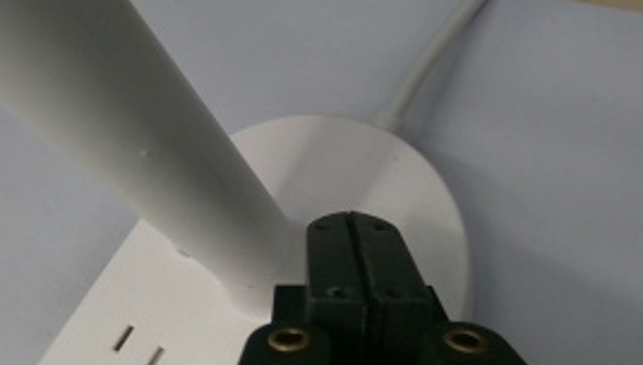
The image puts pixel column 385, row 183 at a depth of 5.5 inches.
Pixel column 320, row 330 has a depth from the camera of 2.7 inches.
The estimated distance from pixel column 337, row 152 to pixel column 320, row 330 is 3.3 inches.
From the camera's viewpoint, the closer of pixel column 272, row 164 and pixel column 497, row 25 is pixel column 272, row 164.
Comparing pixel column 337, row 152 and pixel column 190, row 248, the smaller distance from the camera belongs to pixel column 190, row 248.
